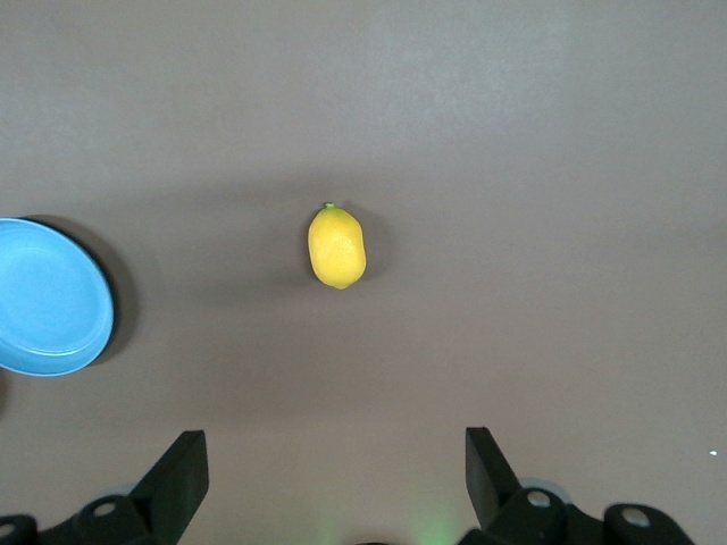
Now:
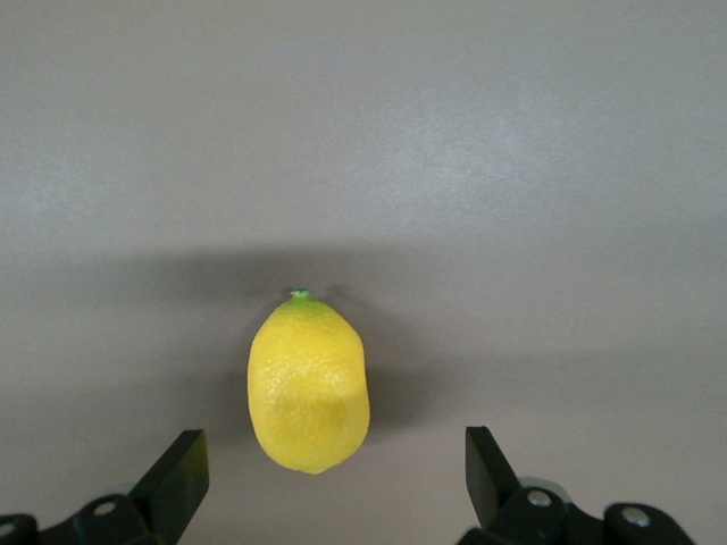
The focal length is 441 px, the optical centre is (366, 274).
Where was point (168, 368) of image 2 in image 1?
[266, 243]
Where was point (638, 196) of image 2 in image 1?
[500, 146]
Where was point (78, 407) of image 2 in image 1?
[221, 265]
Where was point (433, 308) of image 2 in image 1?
[398, 207]
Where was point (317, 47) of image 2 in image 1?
[334, 74]
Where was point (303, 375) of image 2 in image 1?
[337, 238]
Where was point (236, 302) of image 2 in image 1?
[299, 208]
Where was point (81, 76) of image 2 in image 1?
[214, 94]
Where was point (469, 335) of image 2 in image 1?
[417, 220]
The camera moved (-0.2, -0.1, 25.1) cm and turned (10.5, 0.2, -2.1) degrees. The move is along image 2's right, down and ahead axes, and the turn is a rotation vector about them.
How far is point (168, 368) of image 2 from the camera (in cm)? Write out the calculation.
Match in image 1: (266, 243)
Lens distortion: small
Without the rotation = (266, 243) rotated by (-10.5, -0.2, 2.1) degrees = (264, 320)
Parallax in x = 264 − 168 = 96 px
Pixels from centre = 264 − 366 = -102 px
Depth = (focal length × move right − pixels from centre × move ahead) ÷ parallax = (441 × (-0.2) − (-102) × 25.1) ÷ 96 = (-88.2 − (-2560.2)) ÷ 96 = 2472 ÷ 96 = 25.8 cm
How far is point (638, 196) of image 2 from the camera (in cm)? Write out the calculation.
Match in image 1: (500, 146)
Lens distortion: small
Without the rotation = (500, 146) rotated by (-10.5, -0.2, 2.1) degrees = (497, 235)
Parallax in x = 497 − 638 = -141 px
Pixels from centre = 497 − 366 = 131 px
Depth = (focal length × move right − pixels from centre × move ahead) ÷ parallax = (441 × (-0.2) − 131 × 25.1) ÷ (-141) = (-88.2 − 3288.1) ÷ (-141) = -3376.3 ÷ (-141) = 23.9 cm
